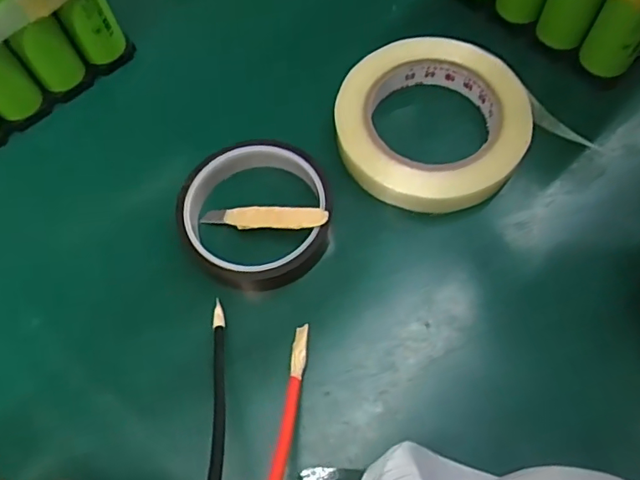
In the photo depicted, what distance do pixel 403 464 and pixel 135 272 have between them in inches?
7.86

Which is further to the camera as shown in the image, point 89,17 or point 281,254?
point 89,17

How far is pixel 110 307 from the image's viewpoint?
0.324 m

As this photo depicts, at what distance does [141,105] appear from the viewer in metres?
0.396

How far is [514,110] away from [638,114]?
0.088 m

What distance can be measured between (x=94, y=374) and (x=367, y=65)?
0.248 meters

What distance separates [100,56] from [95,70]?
1.2 cm

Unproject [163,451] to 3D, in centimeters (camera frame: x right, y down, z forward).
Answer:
(-8.1, 11.0, 28.3)

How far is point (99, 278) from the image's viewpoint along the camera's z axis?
1.101 feet

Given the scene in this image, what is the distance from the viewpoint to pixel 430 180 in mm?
322

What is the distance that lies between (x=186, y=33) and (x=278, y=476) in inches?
13.59

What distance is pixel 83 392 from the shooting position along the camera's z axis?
0.301 meters

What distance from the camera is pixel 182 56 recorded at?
421 millimetres

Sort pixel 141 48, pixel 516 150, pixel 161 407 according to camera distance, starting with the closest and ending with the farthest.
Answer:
pixel 161 407 < pixel 516 150 < pixel 141 48

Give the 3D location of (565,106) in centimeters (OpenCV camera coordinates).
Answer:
(16.7, -9.1, 37.1)

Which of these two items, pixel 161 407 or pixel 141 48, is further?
pixel 141 48

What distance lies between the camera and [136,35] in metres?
0.430

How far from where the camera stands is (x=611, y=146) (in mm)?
344

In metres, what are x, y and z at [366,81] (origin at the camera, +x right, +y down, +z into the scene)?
(0.030, -0.101, 0.347)

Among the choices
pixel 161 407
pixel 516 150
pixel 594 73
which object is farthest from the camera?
pixel 594 73

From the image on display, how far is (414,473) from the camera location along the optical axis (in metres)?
0.219

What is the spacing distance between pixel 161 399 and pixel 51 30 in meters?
0.242
